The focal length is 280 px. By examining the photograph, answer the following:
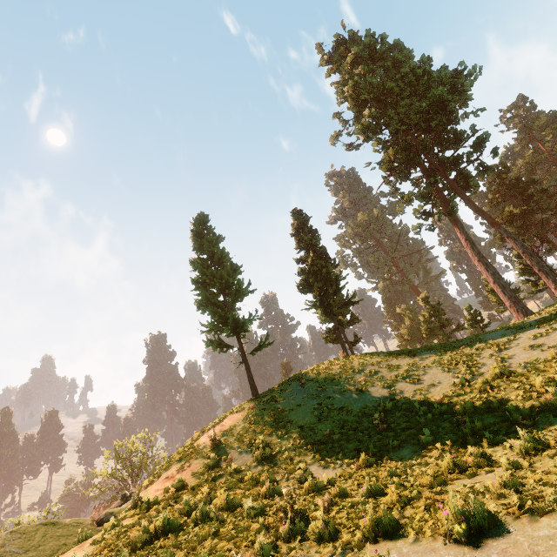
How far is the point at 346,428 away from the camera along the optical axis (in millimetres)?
12414

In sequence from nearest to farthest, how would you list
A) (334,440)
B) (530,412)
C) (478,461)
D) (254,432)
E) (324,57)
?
(478,461), (530,412), (334,440), (254,432), (324,57)

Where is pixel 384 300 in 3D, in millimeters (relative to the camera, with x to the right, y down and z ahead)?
(24727, 5190, 65125)

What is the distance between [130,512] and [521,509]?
11.7 metres

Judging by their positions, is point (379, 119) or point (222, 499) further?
point (379, 119)

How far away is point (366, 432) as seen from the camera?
1166 centimetres

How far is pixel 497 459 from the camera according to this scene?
651 cm

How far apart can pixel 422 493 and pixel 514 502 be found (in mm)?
2500

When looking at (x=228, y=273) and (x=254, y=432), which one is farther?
(x=228, y=273)

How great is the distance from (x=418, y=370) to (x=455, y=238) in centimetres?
7432

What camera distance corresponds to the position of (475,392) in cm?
1102

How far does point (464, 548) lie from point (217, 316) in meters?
17.4

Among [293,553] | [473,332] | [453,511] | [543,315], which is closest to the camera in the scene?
[453,511]

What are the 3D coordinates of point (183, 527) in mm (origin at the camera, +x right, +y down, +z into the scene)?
(-2457, 6428, 7180)

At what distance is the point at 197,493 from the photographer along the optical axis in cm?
1007

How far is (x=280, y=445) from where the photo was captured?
12.5 metres

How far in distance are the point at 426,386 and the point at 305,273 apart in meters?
15.4

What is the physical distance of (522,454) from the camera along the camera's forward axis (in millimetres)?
6117

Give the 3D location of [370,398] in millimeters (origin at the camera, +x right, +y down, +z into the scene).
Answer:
(4703, 6130, 14266)

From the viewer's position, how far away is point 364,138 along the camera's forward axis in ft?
106

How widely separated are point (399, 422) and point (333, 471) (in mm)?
3527

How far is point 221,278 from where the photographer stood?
70.5 ft

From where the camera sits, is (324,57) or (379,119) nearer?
(379,119)
